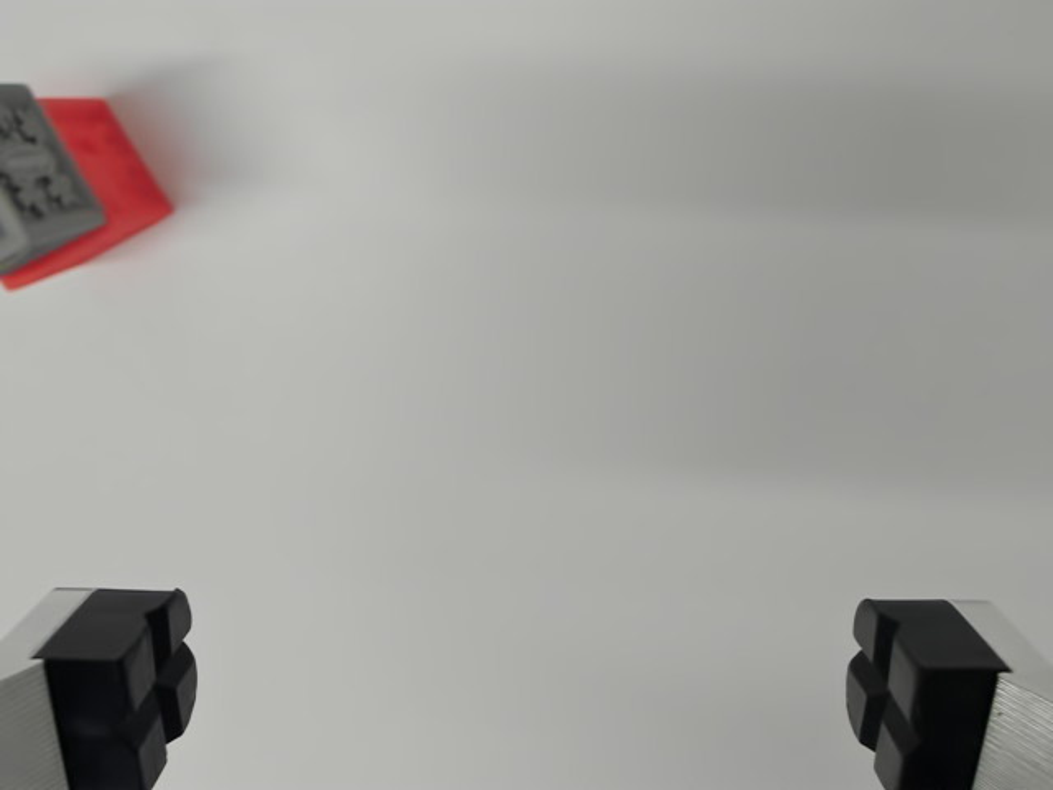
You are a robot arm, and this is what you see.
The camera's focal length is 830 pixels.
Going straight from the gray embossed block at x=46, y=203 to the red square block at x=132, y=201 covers 0.058 m.
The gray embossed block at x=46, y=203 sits 0.281 m from the camera.
